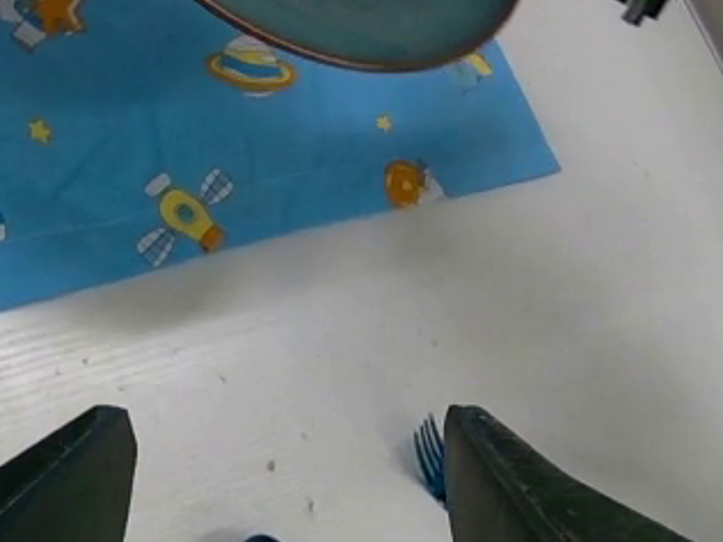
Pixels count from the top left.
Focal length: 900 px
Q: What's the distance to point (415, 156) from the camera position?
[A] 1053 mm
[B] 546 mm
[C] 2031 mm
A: B
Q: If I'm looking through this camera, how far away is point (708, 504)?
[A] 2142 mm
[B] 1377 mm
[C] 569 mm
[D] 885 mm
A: C
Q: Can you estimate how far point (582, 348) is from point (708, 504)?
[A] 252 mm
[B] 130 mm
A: B
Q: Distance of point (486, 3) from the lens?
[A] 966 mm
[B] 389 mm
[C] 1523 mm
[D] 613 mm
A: B
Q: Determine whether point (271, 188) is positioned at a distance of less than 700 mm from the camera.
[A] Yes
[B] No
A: A
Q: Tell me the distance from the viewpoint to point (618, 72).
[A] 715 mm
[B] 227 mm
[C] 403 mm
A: A
